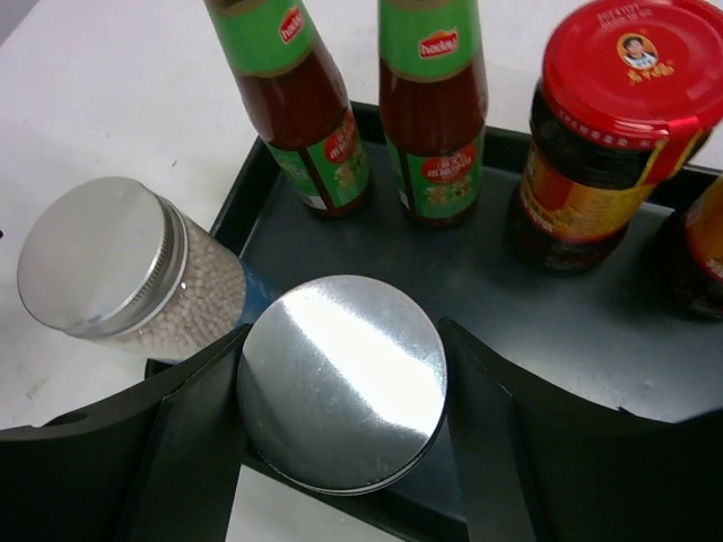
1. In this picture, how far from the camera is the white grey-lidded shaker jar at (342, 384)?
About 4.7 in from the camera.
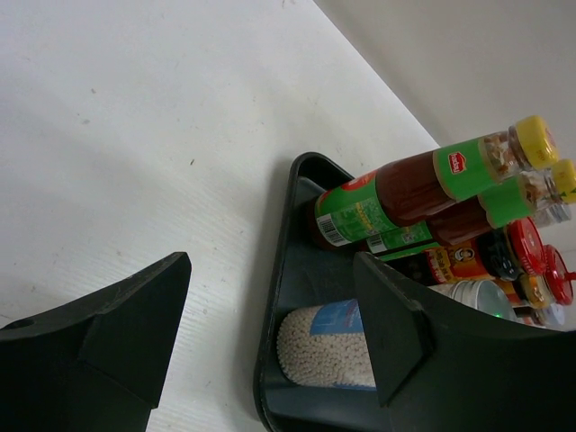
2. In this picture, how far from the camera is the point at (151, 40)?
About 10.8 in from the camera.
